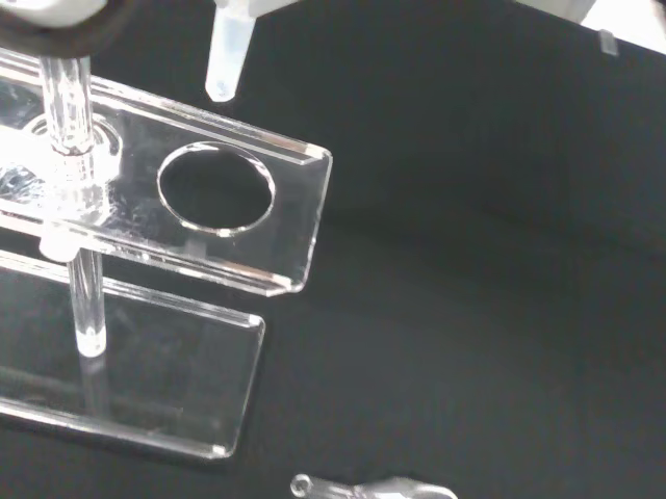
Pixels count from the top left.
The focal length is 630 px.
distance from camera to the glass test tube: 213 millimeters
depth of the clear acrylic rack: 387 millimeters
